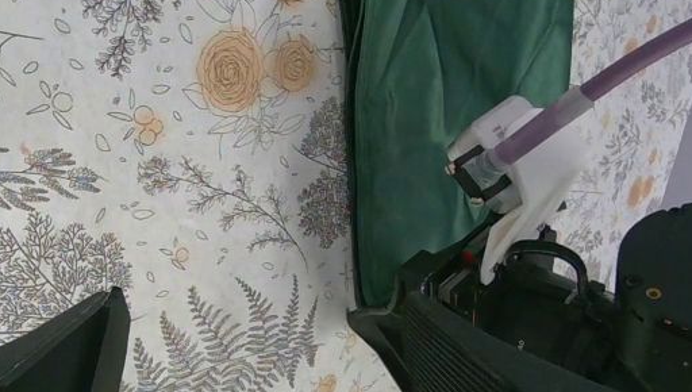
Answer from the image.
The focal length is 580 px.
In this image, the depth of the surface at (58, 281) is roughly 236 millimetres.
In this image, the depth of the surface at (76, 389) is roughly 104 millimetres.
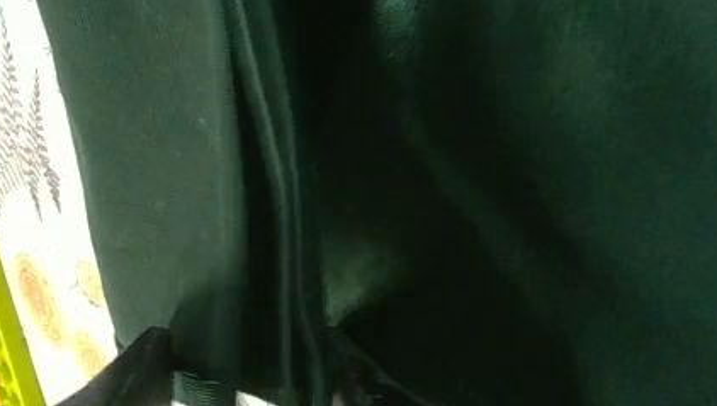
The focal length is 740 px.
In this image, the depth of the surface at (17, 228) is roughly 266 millimetres.
In this image, the depth of the surface at (680, 367) is roughly 98 millimetres.
